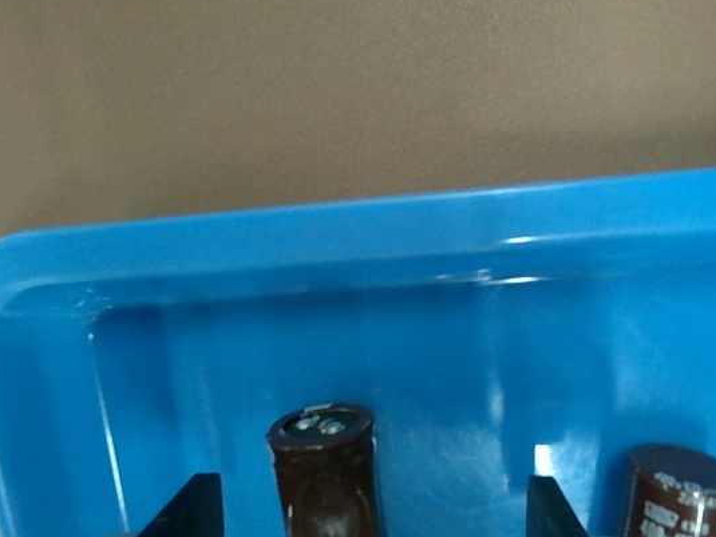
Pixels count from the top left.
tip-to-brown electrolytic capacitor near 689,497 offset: right 80 millimeters, up 19 millimeters, back 35 millimeters
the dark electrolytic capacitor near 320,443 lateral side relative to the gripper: left
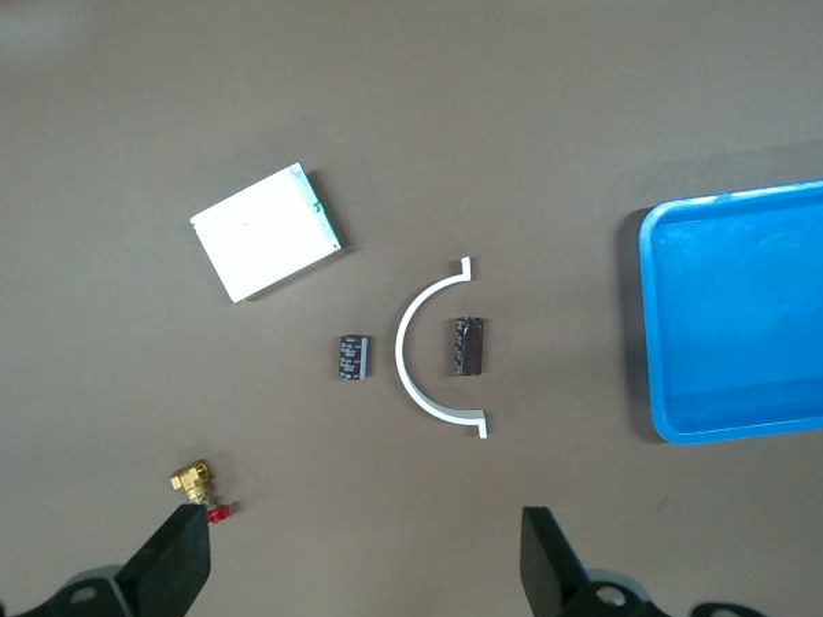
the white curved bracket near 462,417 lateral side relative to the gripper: right
